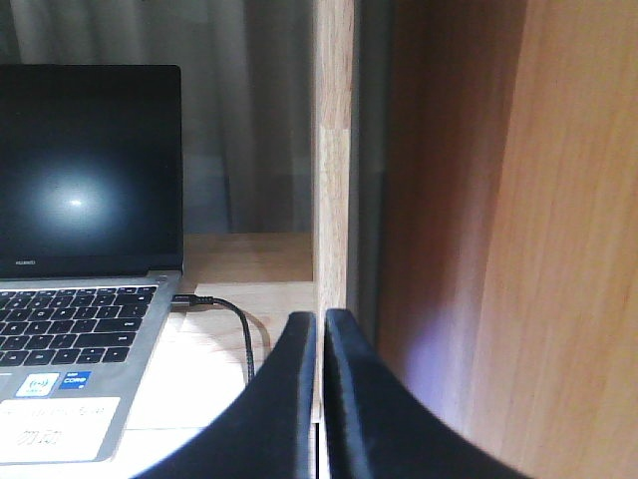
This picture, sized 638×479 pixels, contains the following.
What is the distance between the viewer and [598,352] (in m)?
0.26

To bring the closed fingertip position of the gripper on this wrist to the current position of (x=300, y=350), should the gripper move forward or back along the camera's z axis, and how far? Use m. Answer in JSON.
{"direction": "back", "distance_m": 0.027}

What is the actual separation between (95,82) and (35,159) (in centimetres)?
9.9

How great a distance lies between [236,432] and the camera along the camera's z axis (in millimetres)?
68

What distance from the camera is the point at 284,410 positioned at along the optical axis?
0.07 metres

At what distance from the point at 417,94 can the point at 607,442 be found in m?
0.40

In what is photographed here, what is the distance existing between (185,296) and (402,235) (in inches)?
11.38

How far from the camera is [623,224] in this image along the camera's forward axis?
0.24 m

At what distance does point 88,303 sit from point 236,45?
1.174 feet

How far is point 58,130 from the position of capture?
0.51m

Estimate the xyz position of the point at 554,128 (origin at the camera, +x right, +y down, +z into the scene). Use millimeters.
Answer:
(130, -53, 278)

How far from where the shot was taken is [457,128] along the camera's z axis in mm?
421

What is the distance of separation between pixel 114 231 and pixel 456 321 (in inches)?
13.68

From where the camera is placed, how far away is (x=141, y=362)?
14.88 inches

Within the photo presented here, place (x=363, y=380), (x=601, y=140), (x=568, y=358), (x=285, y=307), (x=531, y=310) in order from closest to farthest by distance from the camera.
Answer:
1. (x=363, y=380)
2. (x=601, y=140)
3. (x=568, y=358)
4. (x=531, y=310)
5. (x=285, y=307)

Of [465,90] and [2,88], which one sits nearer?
[465,90]

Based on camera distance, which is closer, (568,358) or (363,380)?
(363,380)

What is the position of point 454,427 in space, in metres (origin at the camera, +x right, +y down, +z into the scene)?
(0.109, 0.167, 0.408)

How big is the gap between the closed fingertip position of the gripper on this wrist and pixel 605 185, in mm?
194

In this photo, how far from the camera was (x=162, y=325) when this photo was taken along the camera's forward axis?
426 millimetres

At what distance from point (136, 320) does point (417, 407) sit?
0.40 m

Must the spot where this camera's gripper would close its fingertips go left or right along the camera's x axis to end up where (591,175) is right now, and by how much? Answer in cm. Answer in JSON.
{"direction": "right", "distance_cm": 13.8}

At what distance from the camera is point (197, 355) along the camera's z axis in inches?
15.95

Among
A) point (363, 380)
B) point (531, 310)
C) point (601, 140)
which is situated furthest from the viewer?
point (531, 310)

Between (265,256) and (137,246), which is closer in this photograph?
(137,246)

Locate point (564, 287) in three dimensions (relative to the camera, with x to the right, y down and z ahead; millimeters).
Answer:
(136, 36, 279)

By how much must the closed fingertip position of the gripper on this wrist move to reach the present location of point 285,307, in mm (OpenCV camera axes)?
(-34, 50, 351)
